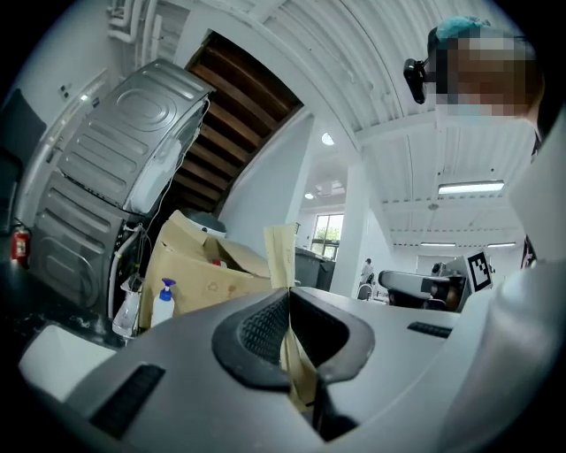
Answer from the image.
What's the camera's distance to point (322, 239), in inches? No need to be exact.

172in

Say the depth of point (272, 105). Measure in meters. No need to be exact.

1.16m

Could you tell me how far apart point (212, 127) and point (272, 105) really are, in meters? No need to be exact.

0.75m

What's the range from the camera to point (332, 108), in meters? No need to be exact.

1.02m

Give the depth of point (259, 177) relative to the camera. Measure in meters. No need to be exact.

1.51m

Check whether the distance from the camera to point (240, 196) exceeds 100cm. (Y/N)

Y

